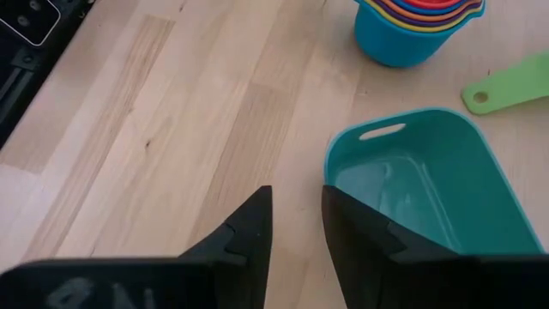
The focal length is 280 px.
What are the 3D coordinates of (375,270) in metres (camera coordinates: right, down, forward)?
(0.023, 0.027, 0.063)

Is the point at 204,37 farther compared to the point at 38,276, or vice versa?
the point at 204,37

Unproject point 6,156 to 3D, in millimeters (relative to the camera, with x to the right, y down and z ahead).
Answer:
(-218, 2, 223)

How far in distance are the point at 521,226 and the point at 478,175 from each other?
3.6 centimetres

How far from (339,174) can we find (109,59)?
23.0cm

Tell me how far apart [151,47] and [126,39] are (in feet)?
0.086

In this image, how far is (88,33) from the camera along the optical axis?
0.260 meters

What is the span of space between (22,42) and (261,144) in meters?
0.223

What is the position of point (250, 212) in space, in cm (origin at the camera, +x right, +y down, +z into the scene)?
(-0.7, 1.6, 7.9)

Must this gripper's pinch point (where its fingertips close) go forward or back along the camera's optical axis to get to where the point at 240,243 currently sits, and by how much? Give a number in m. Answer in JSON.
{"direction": "back", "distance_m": 0.047}

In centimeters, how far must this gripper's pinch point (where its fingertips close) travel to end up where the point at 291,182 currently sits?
11.2

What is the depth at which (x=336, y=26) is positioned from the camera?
26.8 cm

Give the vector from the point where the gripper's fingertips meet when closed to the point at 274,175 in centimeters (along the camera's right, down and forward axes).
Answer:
(-1.1, -0.2, 11.4)

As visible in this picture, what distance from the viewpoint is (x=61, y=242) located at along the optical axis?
20.4 centimetres

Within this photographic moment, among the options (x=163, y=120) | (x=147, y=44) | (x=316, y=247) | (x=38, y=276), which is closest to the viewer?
(x=38, y=276)

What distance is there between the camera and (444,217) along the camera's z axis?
21.0 cm

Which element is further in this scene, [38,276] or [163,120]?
[163,120]

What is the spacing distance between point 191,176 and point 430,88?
0.221m

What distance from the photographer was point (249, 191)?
0.218m

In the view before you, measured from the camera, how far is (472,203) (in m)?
0.188

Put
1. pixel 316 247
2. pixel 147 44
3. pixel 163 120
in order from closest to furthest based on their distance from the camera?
pixel 316 247, pixel 163 120, pixel 147 44

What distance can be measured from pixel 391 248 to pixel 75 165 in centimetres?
24.7

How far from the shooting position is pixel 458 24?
0.200 m

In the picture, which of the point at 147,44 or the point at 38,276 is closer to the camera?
the point at 38,276

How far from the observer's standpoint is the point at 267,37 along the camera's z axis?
26.5 centimetres

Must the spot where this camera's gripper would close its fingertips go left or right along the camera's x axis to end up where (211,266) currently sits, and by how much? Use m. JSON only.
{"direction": "left", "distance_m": 0.018}

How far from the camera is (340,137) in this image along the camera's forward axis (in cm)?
17.1
